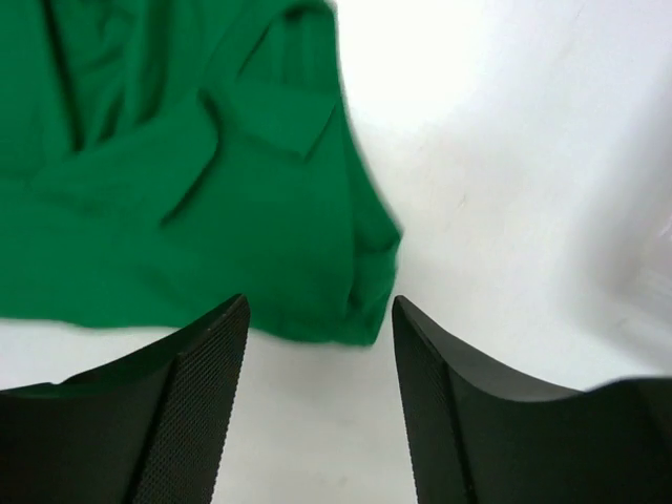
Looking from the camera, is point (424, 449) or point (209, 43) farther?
point (209, 43)

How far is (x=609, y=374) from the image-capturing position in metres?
0.293

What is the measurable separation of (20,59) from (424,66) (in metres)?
0.237

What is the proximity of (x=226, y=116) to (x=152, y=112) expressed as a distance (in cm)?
4.5

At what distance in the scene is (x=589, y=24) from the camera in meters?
0.236

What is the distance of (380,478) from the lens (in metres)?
0.316

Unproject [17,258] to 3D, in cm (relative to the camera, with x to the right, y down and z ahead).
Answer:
(-21.1, 0.0, 26.9)

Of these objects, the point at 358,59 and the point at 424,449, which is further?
the point at 358,59

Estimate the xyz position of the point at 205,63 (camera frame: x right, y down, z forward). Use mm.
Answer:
(-76, -113, 237)

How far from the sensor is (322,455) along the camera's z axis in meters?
0.310

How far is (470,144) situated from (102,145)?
0.745ft

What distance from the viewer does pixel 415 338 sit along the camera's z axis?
0.352ft

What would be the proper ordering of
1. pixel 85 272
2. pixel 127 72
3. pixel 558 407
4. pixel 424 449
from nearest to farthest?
pixel 558 407, pixel 424 449, pixel 127 72, pixel 85 272

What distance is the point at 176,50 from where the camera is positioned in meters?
0.236

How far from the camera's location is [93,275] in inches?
10.73

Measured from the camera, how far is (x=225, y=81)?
0.784ft

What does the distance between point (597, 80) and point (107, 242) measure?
0.322 metres

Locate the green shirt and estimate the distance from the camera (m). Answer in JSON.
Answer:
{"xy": [156, 190], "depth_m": 0.257}
